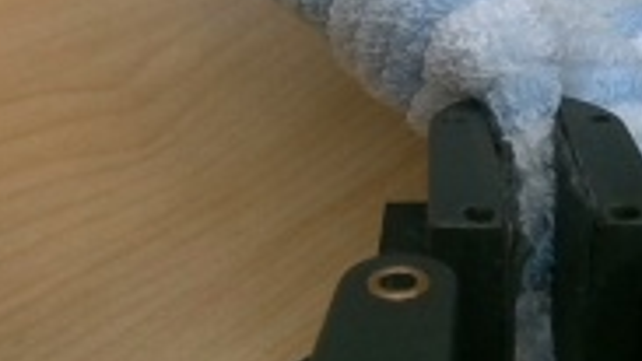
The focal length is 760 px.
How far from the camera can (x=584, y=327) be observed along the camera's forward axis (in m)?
0.079

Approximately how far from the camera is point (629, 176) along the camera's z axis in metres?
0.082

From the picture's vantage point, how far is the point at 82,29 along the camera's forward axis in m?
0.259

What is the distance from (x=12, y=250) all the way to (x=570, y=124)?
163 mm

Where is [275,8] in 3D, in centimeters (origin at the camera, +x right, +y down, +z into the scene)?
(-1.5, -6.0, 26.9)

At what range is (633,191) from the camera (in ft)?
0.262

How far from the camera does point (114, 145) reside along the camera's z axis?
23.4 centimetres

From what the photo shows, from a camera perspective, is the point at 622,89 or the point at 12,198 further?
the point at 12,198

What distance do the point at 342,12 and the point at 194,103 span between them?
13.0 centimetres

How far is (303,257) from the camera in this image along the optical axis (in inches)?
8.47

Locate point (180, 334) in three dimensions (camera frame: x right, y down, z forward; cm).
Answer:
(-3.4, 3.8, 20.2)

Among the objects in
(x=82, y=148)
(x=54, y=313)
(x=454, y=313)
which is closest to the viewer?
(x=454, y=313)

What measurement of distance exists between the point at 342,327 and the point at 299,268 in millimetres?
147

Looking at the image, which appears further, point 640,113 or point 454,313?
point 640,113

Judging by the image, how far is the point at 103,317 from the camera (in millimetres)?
204

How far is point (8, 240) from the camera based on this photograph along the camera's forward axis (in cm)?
21.6

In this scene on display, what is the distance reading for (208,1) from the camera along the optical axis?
0.269 m

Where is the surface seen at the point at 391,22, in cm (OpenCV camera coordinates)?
(1.1, -2.4, 11.4)

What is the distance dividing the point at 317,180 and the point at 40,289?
77mm

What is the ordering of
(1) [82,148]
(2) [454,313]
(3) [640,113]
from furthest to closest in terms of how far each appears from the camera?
(1) [82,148], (3) [640,113], (2) [454,313]

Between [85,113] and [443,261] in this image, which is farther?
[85,113]

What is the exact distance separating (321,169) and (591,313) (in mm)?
157

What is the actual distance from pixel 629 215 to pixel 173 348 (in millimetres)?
145
